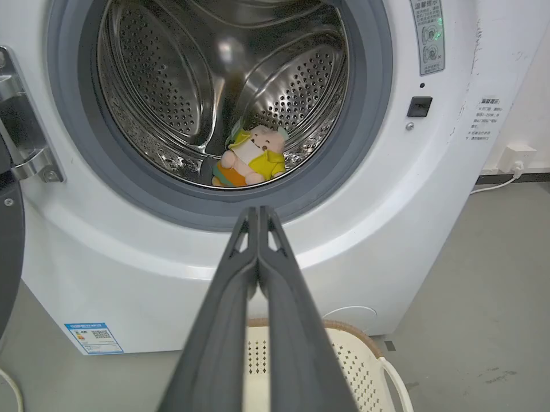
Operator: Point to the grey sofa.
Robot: I don't see a grey sofa.
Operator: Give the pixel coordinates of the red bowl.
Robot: There isn't a red bowl in this view.
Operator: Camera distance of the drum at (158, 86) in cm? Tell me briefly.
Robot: That's 61.6 centimetres.
